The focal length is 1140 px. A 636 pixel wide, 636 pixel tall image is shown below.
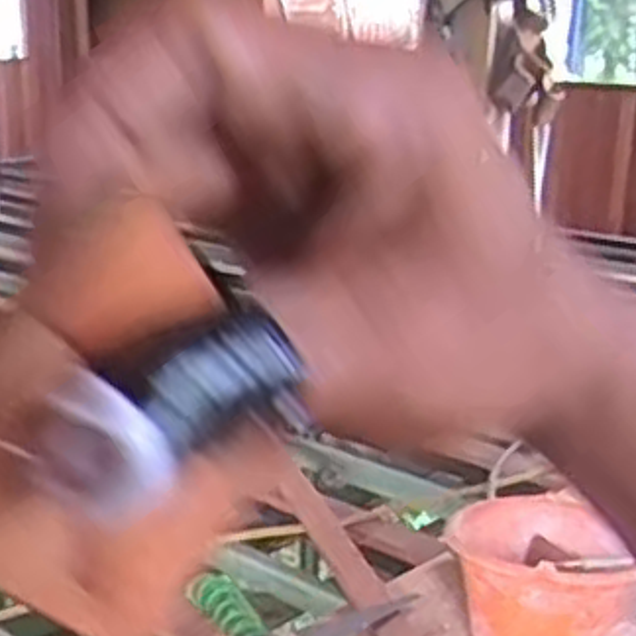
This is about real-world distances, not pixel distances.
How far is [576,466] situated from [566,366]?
4.8 cm

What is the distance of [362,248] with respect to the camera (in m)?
0.201

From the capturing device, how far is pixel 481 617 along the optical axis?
1.594m

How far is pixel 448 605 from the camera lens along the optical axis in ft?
5.607

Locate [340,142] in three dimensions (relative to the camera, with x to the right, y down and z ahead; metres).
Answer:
(0.004, -0.029, 0.195)

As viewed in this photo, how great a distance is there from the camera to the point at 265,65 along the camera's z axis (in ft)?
0.607

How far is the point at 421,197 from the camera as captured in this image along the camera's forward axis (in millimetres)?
202

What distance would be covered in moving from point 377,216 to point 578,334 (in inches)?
2.32

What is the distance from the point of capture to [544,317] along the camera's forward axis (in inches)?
9.01

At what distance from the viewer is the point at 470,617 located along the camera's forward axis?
1659 millimetres

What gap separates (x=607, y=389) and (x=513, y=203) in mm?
59

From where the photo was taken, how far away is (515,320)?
226 mm

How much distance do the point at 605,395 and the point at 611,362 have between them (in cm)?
1.1

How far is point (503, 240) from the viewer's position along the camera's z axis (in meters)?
0.214

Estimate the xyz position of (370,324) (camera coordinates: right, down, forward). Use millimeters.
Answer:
(9, 1, 203)

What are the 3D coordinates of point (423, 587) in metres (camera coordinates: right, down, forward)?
(0.163, 0.419, 1.744)
